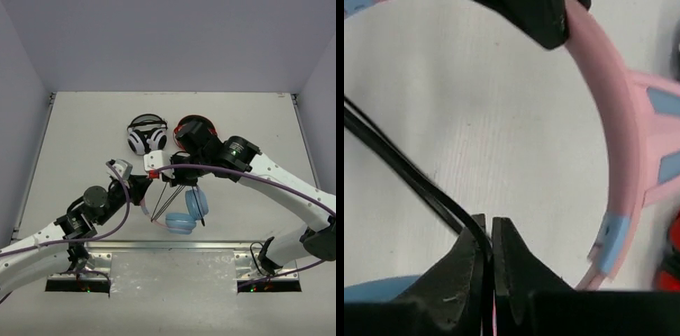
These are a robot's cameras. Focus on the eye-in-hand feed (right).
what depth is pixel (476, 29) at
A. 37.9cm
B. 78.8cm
A
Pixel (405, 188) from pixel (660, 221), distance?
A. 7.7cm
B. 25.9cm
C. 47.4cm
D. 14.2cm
B
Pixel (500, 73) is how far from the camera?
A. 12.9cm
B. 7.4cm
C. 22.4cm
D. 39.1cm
D
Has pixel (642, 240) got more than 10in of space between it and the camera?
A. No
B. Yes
B
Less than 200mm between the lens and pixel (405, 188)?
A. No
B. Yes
A
